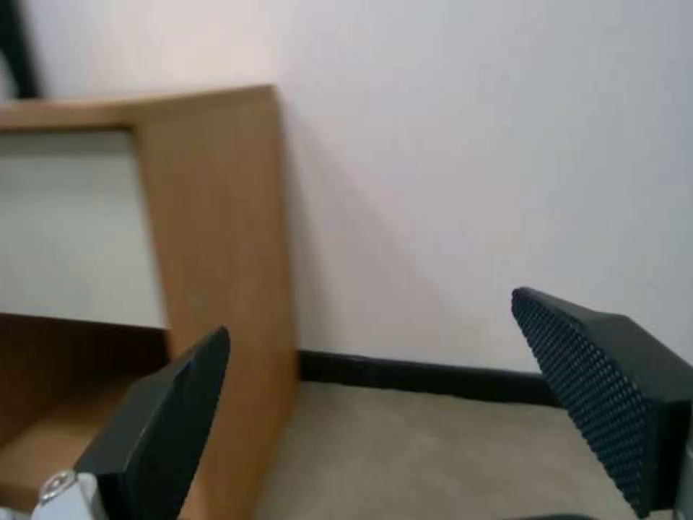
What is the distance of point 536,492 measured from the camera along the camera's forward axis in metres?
0.48

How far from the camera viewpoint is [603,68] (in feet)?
1.50

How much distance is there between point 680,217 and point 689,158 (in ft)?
0.20

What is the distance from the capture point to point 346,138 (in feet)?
1.82

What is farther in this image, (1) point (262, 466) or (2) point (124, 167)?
(1) point (262, 466)

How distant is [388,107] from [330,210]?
15.7 centimetres

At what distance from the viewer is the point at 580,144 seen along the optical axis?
48.7cm

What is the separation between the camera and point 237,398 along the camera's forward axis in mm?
461

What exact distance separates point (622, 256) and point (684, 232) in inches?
3.01

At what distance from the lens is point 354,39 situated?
51.3 centimetres

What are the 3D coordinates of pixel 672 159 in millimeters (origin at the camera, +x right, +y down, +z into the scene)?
(443, -106, 469)

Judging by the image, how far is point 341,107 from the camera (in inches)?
21.41

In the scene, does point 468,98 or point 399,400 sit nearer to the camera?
point 468,98

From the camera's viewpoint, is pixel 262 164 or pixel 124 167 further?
pixel 262 164

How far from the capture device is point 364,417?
0.61 metres

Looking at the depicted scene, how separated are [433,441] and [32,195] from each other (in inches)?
21.83

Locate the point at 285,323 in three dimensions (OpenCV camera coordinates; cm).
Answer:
(-10.7, 8.1, 62.0)

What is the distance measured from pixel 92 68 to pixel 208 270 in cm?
45.0

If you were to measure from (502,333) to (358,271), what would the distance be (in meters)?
0.26

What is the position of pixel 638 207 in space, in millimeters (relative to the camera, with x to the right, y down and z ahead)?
(418, -60, 494)

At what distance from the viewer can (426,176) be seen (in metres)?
0.55
